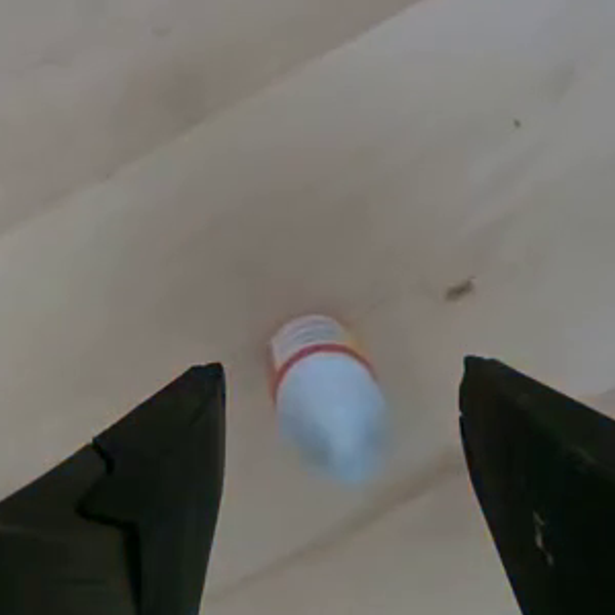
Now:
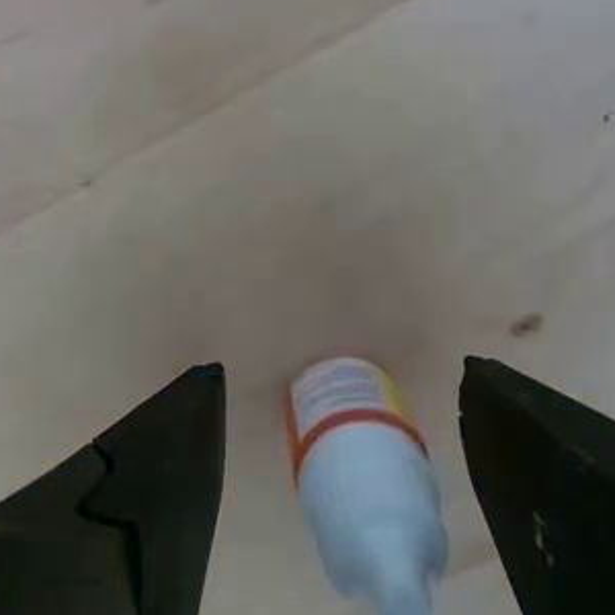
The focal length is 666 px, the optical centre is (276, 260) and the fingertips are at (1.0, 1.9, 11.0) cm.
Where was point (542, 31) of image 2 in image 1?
[464, 60]
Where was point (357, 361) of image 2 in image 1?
[324, 319]
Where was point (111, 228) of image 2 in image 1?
[124, 215]
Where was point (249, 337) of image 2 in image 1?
[235, 301]
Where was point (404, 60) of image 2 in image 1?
[357, 81]
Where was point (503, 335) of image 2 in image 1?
[442, 297]
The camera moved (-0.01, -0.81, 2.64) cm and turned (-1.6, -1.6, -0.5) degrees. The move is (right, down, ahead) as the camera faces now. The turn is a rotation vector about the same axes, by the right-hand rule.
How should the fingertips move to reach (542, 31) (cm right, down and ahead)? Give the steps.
In image 1: (464, 60)
Lens distortion: small
With the camera's turn undone = (464, 60) rotated by (1.6, 1.6, 0.5) degrees = (488, 40)
Parallax in x = 488 - 542 = -54 px
Pixels from centre = 488 - 276 = 212 px
Depth = (focal length * move right - pixels from centre * move ahead) / parallax = (666 * (-0.01) - 212 * 2.64) / (-54) = (-6.66 - 559.68) / (-54) = -566.34 / (-54) = 10.5 cm
Right of the camera = (x - centre x) * depth / focal length = (542 - 276) * 10.5 / 666 = 4.2 cm
Down from the camera = (y - centre y) * depth / focal length = (31 - 260) * 10.5 / 666 = -3.6 cm
Offset = (right, down, depth) - fingertips = (4.2, -3.6, 10.5) - (1.0, 1.9, 11.0) = (3.2, -5.5, -0.5) cm
Is that point where the fingertips would close? no
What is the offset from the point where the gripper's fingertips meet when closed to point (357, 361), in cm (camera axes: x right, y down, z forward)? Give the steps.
In image 1: (324, 319)
Lens distortion: small
With the camera's turn undone = (324, 319) rotated by (1.6, 1.6, 0.5) degrees = (342, 301)
Parallax in y = 301 - 361 = -60 px
Pixels from centre = 301 - 260 = 41 px
Depth = (focal length * move down - pixels from centre * move ahead) / parallax = (666 * (-0.81) - 41 * 2.64) / (-60) = (-539.46 - 108.24) / (-60) = -647.7 / (-60) = 10.8 cm
Right of the camera = (x - centre x) * depth / focal length = (357 - 276) * 10.8 / 666 = 1.3 cm
Down from the camera = (y - centre y) * depth / focal length = (361 - 260) * 10.8 / 666 = 1.6 cm
Offset = (right, down, depth) - fingertips = (1.3, 1.6, 10.8) - (1.0, 1.9, 11.0) = (0.3, -0.3, -0.2) cm
Is that point where the fingertips would close? yes
